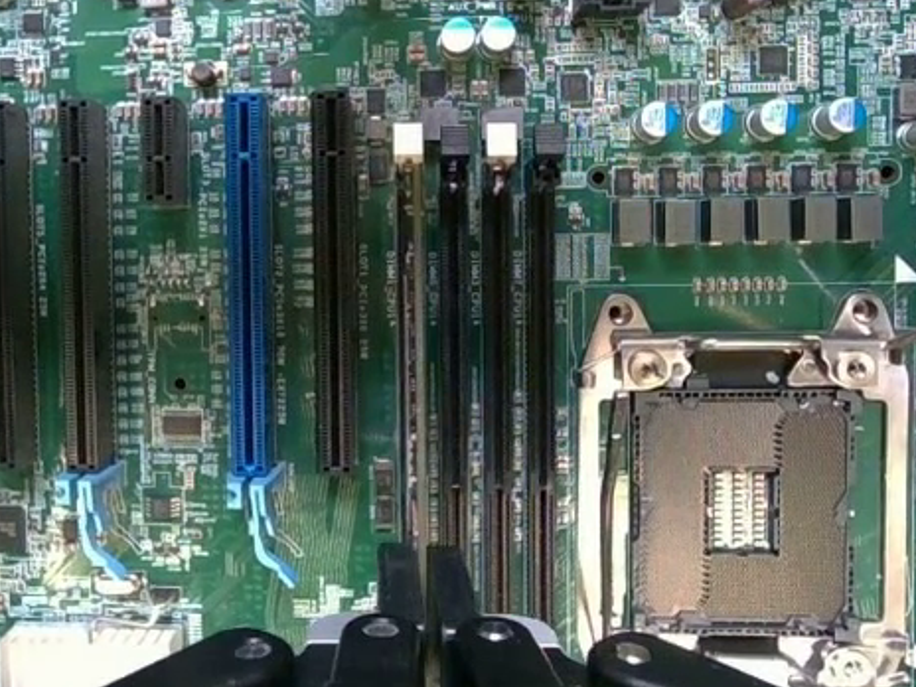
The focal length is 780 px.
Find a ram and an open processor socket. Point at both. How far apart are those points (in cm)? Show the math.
Ram: pixel (413, 364), depth ≈ 18.7 cm
Open processor socket: pixel (747, 492), depth ≈ 18.4 cm
Offset in the image plane ≈ 8.5 cm
Depth offset = 18.7 − 18.4 = 0.3 cm
Total distance = √(offset in the image plane² + depth offset²) = √(8.5² + 0.3²) = 8.5 cm
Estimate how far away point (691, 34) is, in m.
0.18
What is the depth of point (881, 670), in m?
0.18
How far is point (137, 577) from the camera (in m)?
0.20
